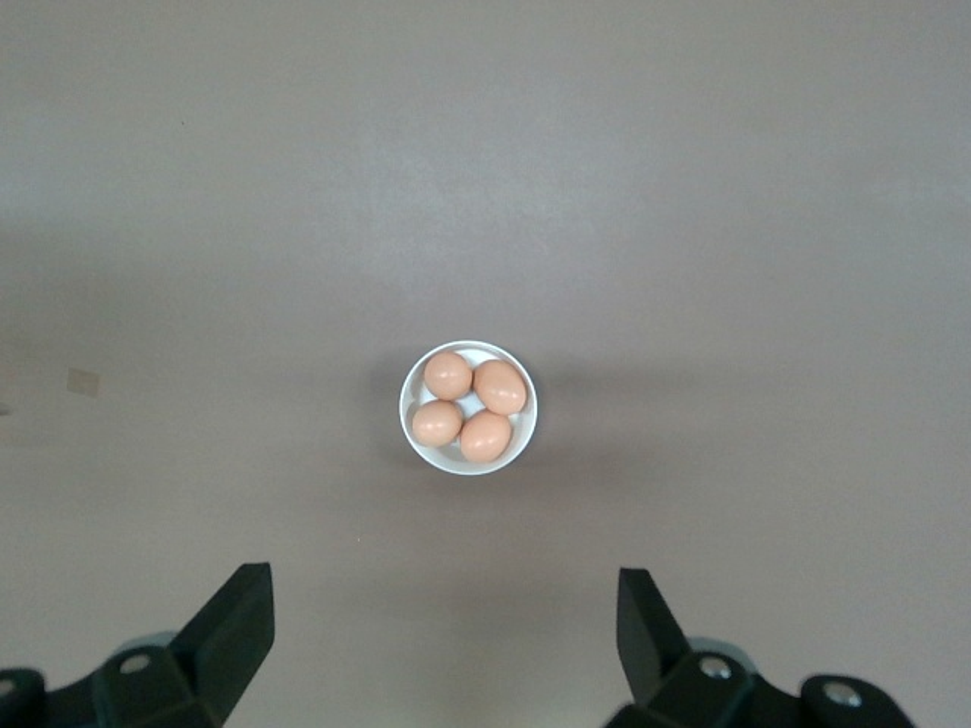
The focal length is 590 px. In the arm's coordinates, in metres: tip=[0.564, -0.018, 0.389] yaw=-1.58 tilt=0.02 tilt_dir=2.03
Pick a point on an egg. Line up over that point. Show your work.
Egg: pixel (501, 387)
Going straight down, the gripper lands at: (480, 384)
Gap right in the picture ≈ 0.018 m
Gap up in the picture ≈ -0.002 m
Picture right, in the arm's axes = (cos(yaw), sin(yaw)) = (cos(-1.58), sin(-1.58)) = (-0.009, -1.000)
Picture up, in the arm's axes = (-sin(yaw), cos(yaw)) = (1.000, -0.009)
Move = gap right * picture right + gap up * picture up = 0.018 * (-0.009, -1.000) + (-0.002) * (1.000, -0.009) = (-0.002, -0.018) m
Goal = tip + move = (0.564, -0.018) + (-0.002, -0.018) = (0.562, -0.036) m
Distance to move = sqrt((-0.002)^2 + (-0.018)^2) = 0.018 m
Already lined up (within 0.02 m)? 0.018 < 0.02, so yes
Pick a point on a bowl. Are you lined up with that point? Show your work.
Bowl: pixel (446, 458)
Going straight down, the gripper lands at: (480, 384)
Gap right in the picture ≈ -0.031 m
Gap up in the picture ≈ -0.067 m
Picture right, in the arm's axes = (cos(yaw), sin(yaw)) = (cos(-1.58), sin(-1.58)) = (-0.009, -1.000)
Picture up, in the arm's axes = (-sin(yaw), cos(yaw)) = (1.000, -0.009)
Move = gap right * picture right + gap up * picture up = -0.031 * (-0.009, -1.000) + (-0.067) * (1.000, -0.009) = (-0.067, 0.032) m
Goal = tip + move = (0.564, -0.018) + (-0.067, 0.032) = (0.497, 0.014) m
Distance to move = sqrt((-0.067)^2 + 0.032^2) = 0.074 m
Lined up (within 0.02 m)? 0.074 >= 0.02, so no
